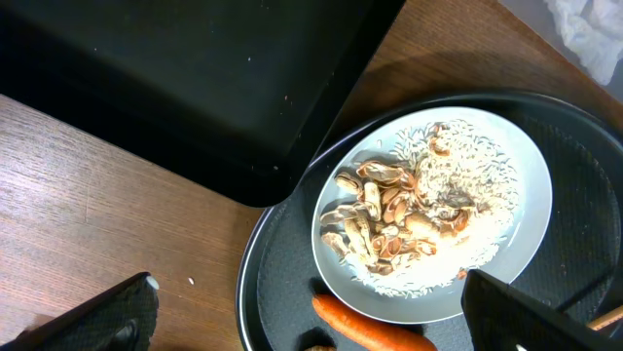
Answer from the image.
Prompt: distance from fingertips to the white plate at [531, 214]?
Response: It's 239 millimeters.

Prompt: Which ways, and how much each, should the gripper shift so its fingertips land on the black tray bin at [195, 79]?
Response: 78 millimeters left, 37 millimeters up and 148 millimeters forward in the gripper frame.

